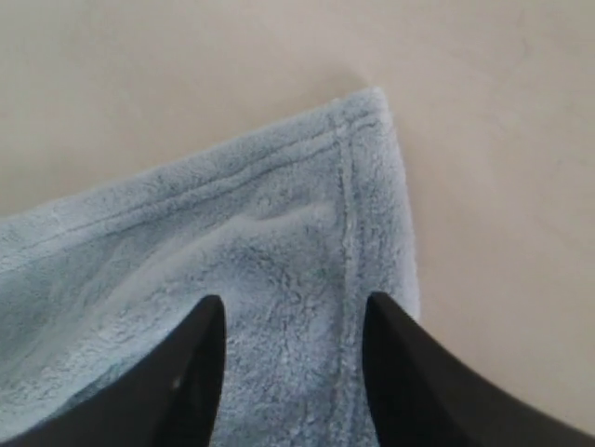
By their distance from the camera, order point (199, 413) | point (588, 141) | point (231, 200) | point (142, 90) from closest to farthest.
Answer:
point (199, 413) < point (588, 141) < point (231, 200) < point (142, 90)

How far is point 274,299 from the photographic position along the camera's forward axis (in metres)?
0.164

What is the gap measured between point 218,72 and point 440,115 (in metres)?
0.115

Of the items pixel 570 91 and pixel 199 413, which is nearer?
pixel 199 413

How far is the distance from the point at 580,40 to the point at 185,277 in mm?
164

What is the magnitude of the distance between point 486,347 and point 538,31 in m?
0.112

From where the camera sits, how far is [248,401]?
154 millimetres

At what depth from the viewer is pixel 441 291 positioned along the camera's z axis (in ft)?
0.487

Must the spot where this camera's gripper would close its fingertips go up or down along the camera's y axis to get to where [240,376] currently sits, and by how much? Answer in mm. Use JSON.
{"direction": "down", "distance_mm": 27}

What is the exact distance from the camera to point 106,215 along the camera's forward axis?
20.7 centimetres

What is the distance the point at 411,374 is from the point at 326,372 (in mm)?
75

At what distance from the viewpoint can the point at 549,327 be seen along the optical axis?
0.132m

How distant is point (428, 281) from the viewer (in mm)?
151

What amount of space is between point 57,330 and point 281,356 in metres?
0.102

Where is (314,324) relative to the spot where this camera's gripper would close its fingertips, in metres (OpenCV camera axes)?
(0.007, 0.009, 0.035)

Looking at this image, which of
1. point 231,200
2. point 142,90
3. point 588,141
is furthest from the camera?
point 142,90

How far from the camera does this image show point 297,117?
189mm

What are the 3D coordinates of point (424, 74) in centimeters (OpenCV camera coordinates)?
(5.0, -5.0, 17.9)

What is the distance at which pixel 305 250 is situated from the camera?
16.5 cm

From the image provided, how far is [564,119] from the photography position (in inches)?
5.88

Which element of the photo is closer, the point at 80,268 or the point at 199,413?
the point at 199,413

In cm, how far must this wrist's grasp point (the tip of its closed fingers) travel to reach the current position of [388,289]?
4.5

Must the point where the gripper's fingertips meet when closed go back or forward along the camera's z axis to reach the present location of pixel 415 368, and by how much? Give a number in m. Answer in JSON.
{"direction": "back", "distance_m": 0.039}

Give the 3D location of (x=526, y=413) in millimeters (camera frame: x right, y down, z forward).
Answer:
(34, 31, 68)

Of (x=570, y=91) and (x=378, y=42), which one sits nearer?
(x=570, y=91)

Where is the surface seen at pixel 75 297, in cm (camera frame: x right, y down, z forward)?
(-9.4, 4.0, 19.8)

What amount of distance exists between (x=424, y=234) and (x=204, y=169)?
0.095 metres
